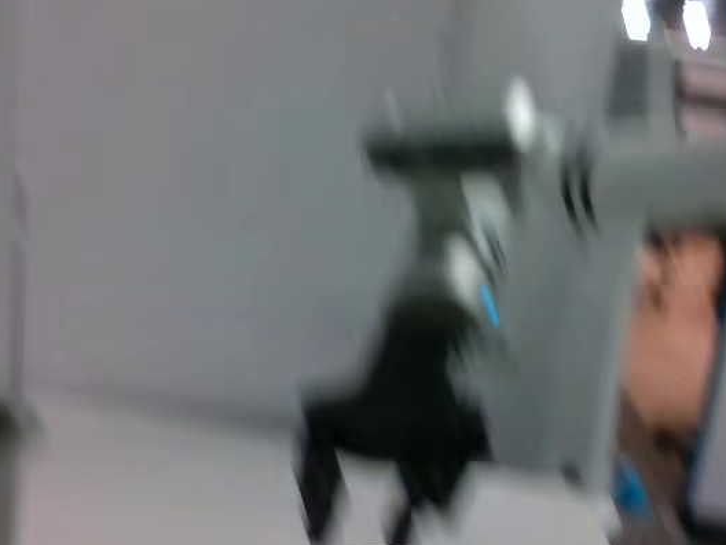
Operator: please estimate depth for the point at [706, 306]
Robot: 5.078 metres
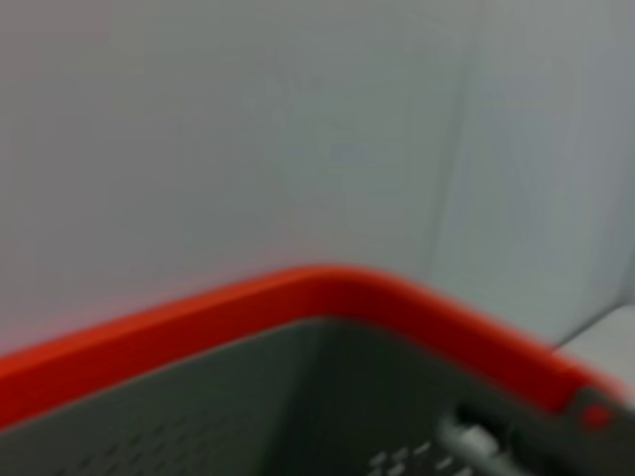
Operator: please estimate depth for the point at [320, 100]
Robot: 0.277 metres
